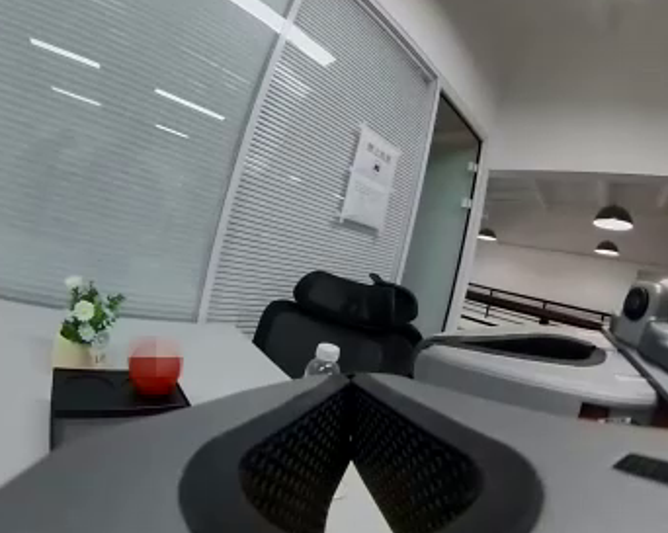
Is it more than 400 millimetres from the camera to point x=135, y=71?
Yep
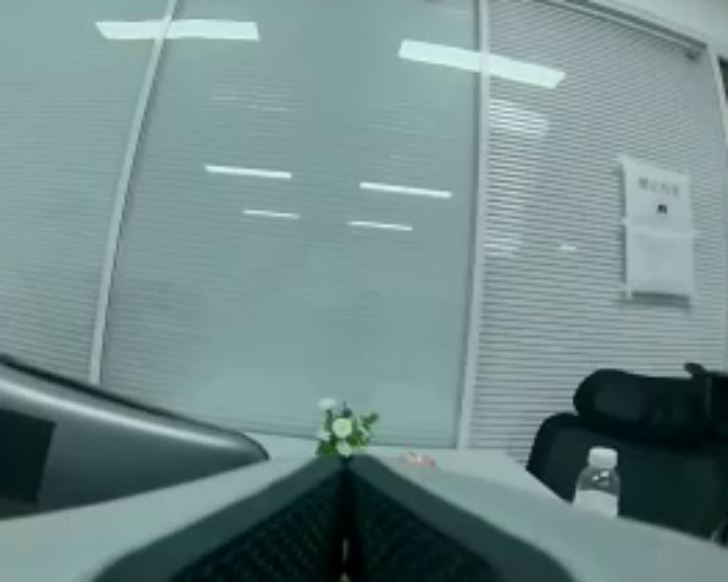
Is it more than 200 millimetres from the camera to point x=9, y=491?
Nope
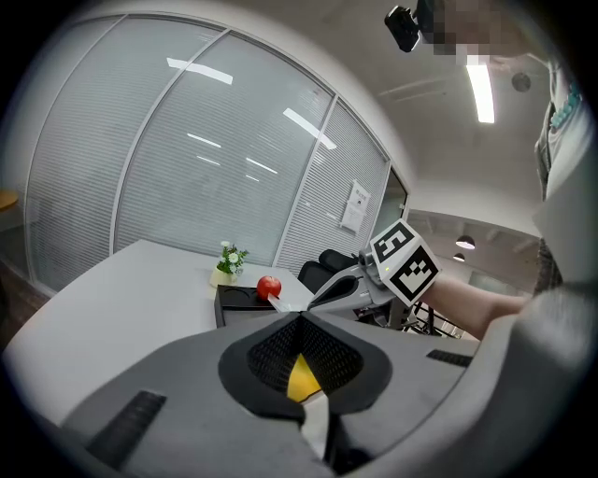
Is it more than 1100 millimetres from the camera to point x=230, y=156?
Nope
